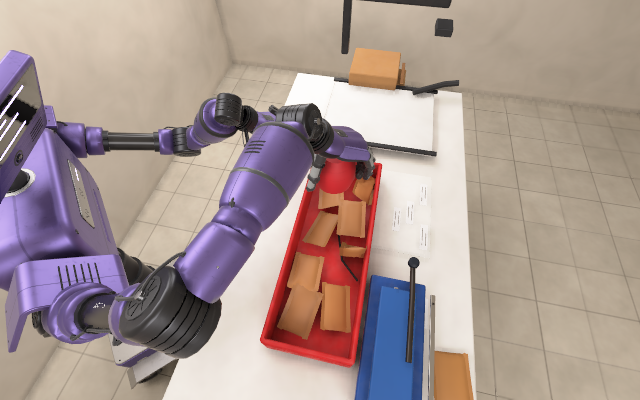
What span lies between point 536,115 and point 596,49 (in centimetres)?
62.5

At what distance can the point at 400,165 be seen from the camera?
166.5 centimetres

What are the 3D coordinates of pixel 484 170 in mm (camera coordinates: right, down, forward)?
(1375, -247, 2568)

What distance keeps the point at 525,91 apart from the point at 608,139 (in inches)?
31.86

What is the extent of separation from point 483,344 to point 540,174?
1.528m

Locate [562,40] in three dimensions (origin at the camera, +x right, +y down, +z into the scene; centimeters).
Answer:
(200.4, -131.8, 254.0)

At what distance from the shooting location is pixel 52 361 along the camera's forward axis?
1836mm

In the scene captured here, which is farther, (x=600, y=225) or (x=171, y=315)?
(x=600, y=225)

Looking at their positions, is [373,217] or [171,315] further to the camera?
[373,217]

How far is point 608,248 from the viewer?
7.143 feet

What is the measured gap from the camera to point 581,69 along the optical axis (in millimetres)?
2695

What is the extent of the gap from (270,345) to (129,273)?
704mm

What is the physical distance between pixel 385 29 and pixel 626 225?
245.7 cm

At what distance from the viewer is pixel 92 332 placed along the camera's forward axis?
645 millimetres

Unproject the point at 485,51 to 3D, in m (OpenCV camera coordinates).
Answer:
(1.477, -1.325, 2.743)

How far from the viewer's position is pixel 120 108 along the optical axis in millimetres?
2033

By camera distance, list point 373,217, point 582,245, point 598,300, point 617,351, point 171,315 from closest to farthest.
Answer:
point 171,315, point 373,217, point 617,351, point 598,300, point 582,245

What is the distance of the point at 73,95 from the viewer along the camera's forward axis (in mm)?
1704

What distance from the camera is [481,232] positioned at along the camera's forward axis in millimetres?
2259

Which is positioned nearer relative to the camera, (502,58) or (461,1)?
(461,1)

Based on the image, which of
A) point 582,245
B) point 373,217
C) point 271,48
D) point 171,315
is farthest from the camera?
point 271,48

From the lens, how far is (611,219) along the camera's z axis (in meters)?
2.302

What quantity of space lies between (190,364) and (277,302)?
0.395m
